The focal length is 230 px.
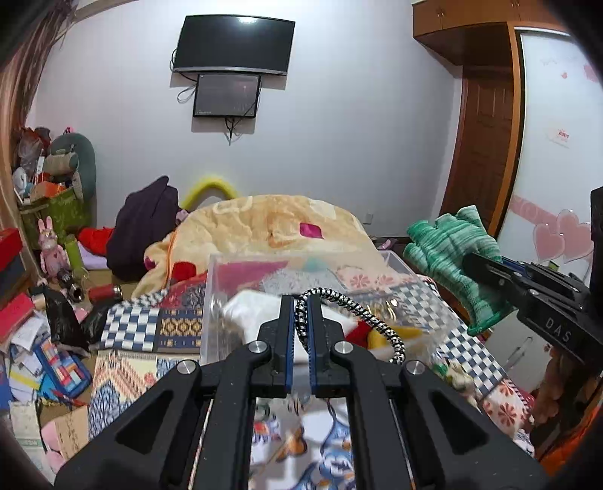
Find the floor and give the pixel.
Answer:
(46, 412)

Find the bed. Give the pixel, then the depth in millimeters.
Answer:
(181, 320), 255 millimeters

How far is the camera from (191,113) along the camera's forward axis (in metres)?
1.18

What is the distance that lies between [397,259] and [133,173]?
162.6 centimetres

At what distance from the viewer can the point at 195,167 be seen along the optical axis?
1348 mm

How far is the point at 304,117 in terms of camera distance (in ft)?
4.63

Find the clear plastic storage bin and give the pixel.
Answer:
(214, 301)

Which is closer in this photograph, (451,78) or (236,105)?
(236,105)

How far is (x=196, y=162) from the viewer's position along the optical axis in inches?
52.61

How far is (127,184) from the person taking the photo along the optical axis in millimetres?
1216

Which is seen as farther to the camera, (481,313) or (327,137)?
(327,137)

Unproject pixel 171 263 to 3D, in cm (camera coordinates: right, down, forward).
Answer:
(-36.5, 5.6, 57.3)

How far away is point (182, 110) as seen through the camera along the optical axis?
1.15 meters

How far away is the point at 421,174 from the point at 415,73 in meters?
0.98

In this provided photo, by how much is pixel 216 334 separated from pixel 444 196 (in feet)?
8.16

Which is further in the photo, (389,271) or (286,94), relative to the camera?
(286,94)

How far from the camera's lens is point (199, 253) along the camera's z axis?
62.5cm

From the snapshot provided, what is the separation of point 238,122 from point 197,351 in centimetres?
143.4

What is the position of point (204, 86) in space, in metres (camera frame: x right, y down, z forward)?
(-0.584, -0.938, 1.065)

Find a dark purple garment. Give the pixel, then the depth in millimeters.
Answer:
(145,225), 660 millimeters

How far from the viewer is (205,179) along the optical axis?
4.617 feet
